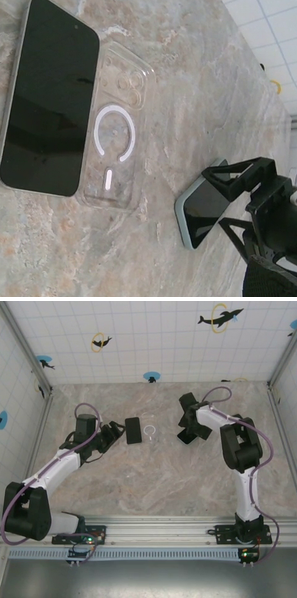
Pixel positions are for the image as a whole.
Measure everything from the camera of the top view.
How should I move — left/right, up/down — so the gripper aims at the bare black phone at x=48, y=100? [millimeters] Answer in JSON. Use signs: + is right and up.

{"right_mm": -51, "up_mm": 14}

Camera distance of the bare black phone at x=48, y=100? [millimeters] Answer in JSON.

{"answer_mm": 230}

